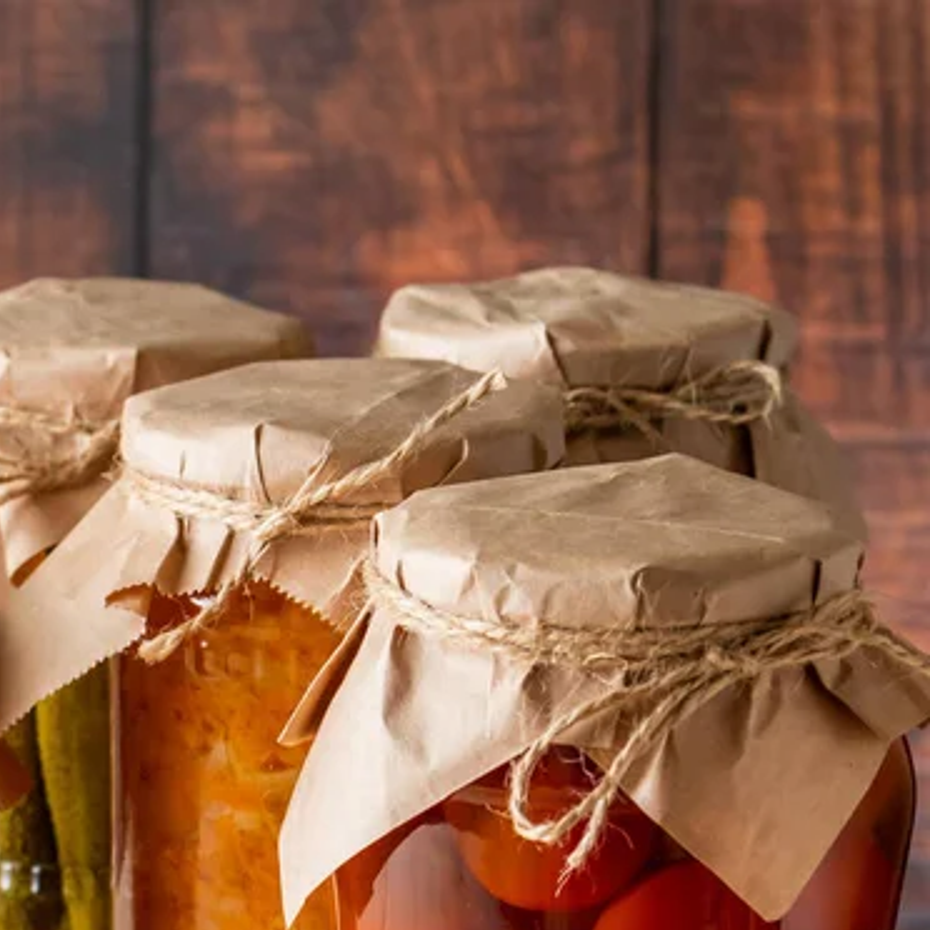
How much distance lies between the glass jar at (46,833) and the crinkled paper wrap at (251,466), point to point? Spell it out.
six inches
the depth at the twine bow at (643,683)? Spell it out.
twenty-two inches
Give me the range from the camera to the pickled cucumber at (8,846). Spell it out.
thirty inches
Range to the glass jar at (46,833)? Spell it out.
thirty inches
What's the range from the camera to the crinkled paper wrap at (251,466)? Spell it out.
twenty-five inches
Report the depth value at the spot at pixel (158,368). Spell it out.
twenty-nine inches
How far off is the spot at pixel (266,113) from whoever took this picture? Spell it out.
thirty-six inches
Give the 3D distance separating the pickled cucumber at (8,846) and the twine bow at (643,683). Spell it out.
nine inches
